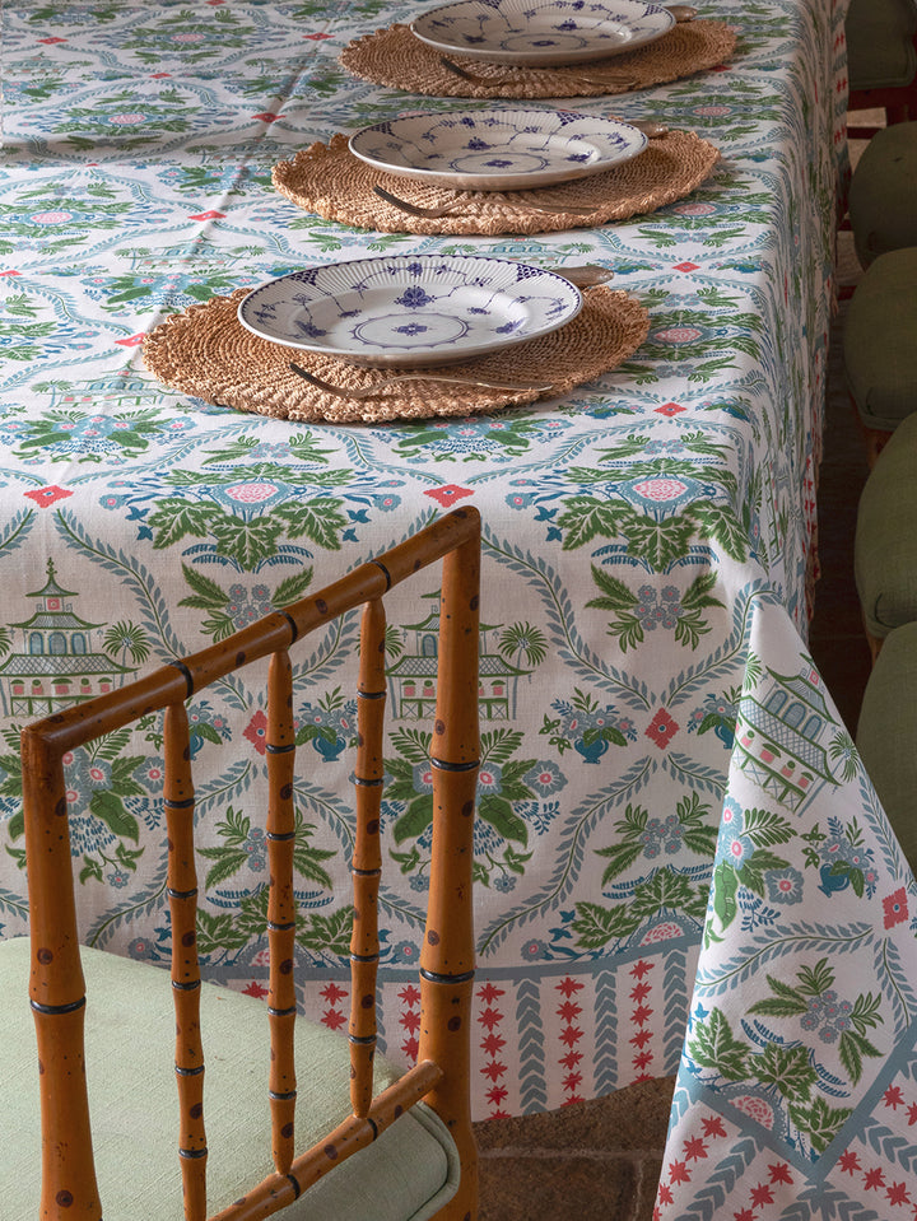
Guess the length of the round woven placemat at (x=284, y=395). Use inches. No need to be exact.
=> About 14 inches.
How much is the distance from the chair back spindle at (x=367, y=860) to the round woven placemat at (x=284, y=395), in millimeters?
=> About 434 millimeters.
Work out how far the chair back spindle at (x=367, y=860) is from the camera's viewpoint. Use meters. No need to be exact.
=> About 1.31 meters.
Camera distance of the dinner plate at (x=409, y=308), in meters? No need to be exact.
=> About 1.76 meters.
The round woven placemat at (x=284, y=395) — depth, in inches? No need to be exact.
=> About 64 inches.
